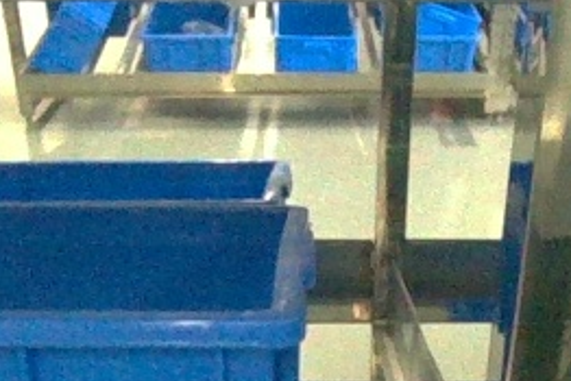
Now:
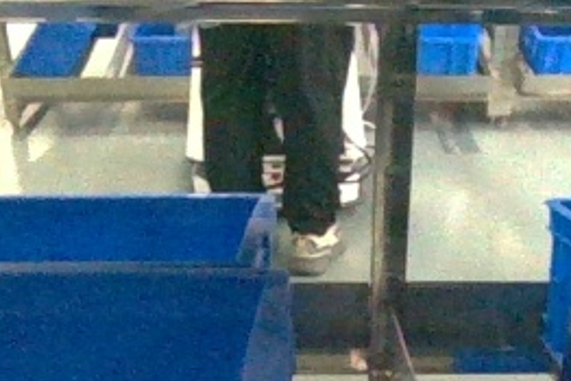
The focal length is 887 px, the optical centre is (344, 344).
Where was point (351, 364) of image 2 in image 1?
[356, 315]
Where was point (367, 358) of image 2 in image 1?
[370, 308]
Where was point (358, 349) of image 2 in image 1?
[362, 300]
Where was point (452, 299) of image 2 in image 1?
[446, 255]
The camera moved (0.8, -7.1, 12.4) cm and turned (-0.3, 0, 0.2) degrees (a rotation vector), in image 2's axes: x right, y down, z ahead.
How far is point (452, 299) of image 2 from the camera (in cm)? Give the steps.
Match in image 1: (446, 255)
Lens distortion: small
With the camera's turn undone = (446, 255) rotated by (0.3, 0, -0.2) degrees = (446, 250)
Parallax in y = 250 - 299 = -49 px
Pixels from centre = 250 - 344 = -94 px
Depth = (focal length * move down - pixels from centre * move ahead) / parallax = (887 * (-7.1) - (-94) * 12.4) / (-49) = (-6297.7 - (-1165.6)) / (-49) = -5132.1 / (-49) = 104.7 cm
